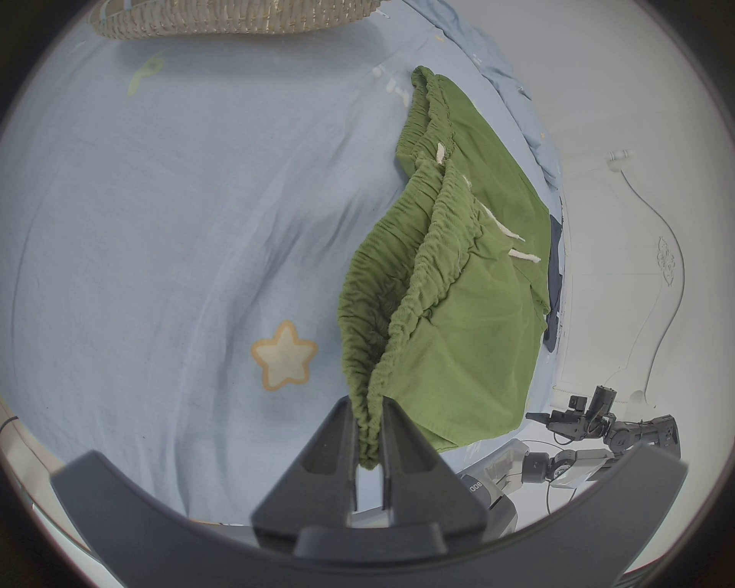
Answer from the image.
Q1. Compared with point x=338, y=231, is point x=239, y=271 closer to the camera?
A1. Yes

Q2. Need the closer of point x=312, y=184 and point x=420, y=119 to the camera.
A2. point x=312, y=184

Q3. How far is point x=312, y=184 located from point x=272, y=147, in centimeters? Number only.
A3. 3.2

